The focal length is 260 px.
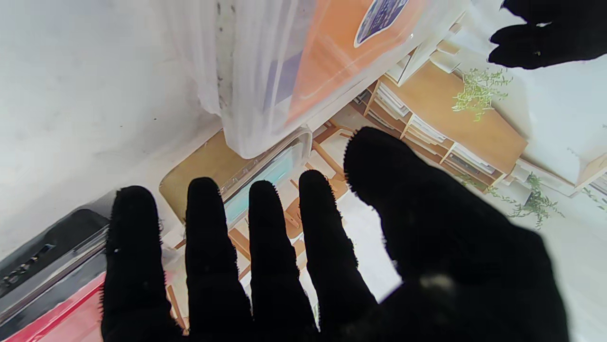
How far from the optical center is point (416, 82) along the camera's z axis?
729mm

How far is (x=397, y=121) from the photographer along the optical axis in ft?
2.317

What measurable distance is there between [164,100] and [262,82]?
0.314ft

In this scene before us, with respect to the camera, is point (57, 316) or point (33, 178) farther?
point (57, 316)

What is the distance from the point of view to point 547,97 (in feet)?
2.316

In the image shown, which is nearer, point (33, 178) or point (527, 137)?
point (33, 178)

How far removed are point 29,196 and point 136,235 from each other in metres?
0.122

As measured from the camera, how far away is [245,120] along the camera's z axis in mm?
137

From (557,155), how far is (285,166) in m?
0.827

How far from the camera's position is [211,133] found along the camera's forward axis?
0.821 feet

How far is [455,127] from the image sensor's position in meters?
0.708

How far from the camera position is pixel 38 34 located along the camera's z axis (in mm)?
102

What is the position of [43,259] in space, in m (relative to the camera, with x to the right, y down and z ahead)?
(-0.169, 0.056, 0.171)

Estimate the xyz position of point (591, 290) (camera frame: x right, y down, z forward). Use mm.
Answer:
(575, 223, 488)

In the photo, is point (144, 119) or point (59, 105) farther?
point (144, 119)

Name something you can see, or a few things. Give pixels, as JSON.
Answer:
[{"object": "orange lid", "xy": [332, 52]}]

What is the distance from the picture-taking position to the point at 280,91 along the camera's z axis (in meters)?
0.135

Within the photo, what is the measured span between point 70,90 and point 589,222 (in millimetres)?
920
